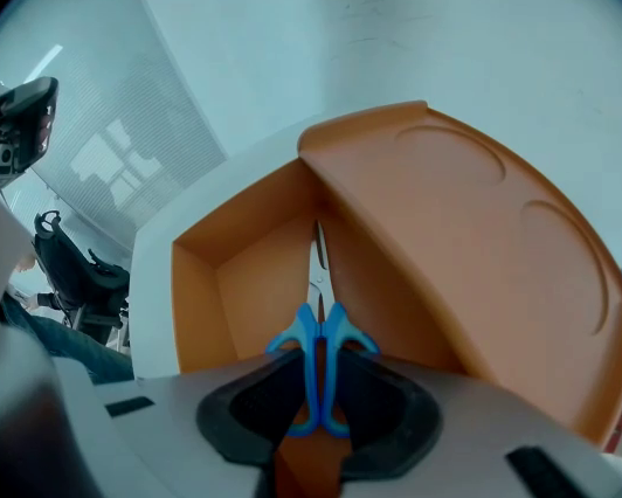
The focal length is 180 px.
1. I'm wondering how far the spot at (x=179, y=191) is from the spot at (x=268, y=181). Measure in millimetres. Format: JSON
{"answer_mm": 415}
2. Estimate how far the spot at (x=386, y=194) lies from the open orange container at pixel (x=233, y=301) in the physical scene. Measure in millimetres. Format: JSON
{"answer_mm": 144}
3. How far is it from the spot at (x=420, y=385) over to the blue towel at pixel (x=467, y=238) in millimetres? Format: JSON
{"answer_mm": null}
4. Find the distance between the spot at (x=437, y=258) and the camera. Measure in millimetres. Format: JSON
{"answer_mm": 60}
